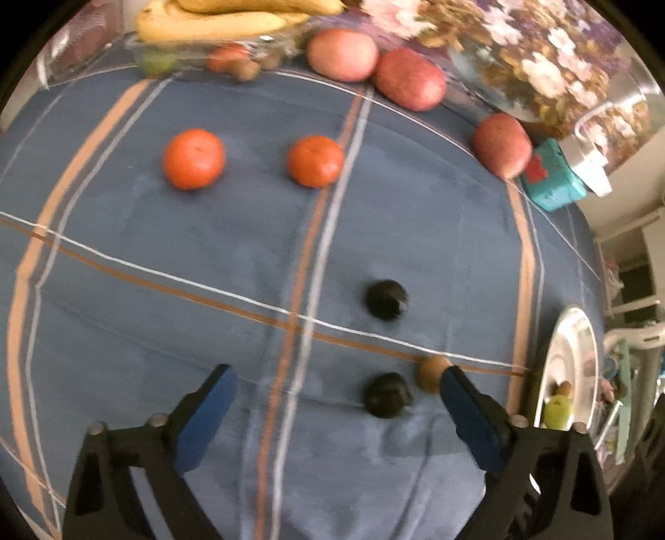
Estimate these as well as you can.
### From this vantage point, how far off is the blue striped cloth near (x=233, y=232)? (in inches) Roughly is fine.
about 5 inches

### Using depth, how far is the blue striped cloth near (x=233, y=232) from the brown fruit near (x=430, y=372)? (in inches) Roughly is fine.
about 6 inches

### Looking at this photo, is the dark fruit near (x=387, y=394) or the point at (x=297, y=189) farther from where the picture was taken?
the point at (x=297, y=189)

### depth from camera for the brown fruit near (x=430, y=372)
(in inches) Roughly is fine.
about 6 inches

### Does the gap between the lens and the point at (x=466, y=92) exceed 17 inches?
no

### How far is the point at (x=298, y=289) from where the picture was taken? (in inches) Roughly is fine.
about 6 inches

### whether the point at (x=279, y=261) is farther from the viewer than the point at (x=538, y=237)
no

